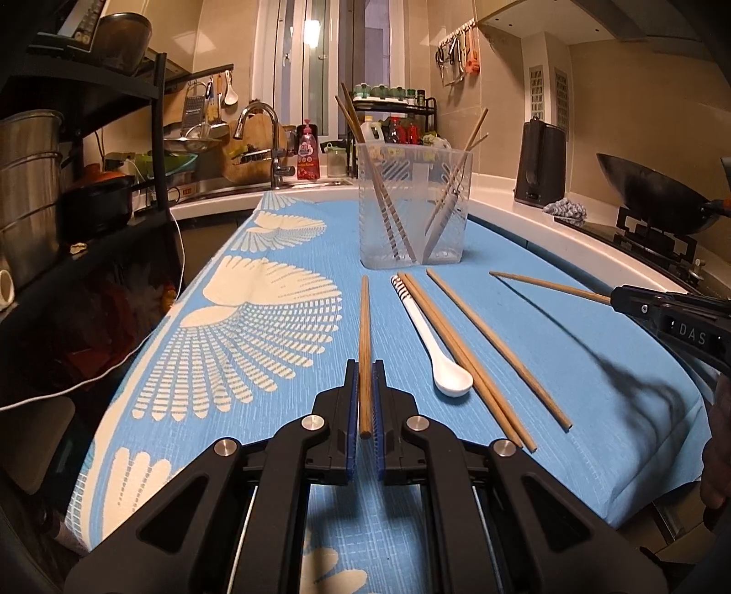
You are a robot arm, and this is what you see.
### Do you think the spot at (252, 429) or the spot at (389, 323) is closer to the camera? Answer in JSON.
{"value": "spot at (252, 429)"}

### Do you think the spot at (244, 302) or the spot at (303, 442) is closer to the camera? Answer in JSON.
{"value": "spot at (303, 442)"}

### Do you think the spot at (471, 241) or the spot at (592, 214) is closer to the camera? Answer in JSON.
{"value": "spot at (471, 241)"}

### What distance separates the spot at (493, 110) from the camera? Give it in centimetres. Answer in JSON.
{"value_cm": 79.8}

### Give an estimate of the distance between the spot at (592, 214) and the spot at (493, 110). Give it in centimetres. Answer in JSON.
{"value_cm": 51.8}

